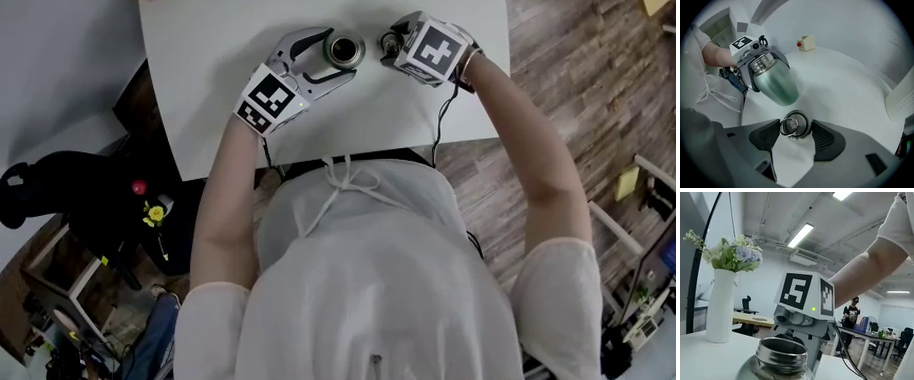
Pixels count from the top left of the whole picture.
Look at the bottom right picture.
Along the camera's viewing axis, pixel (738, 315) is 135 cm out.
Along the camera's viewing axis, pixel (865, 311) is 490 cm out.
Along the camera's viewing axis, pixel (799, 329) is 18 cm out.
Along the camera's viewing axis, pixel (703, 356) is 19 cm out.
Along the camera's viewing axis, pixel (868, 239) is 336 cm out.
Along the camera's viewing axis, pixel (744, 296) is 414 cm out.
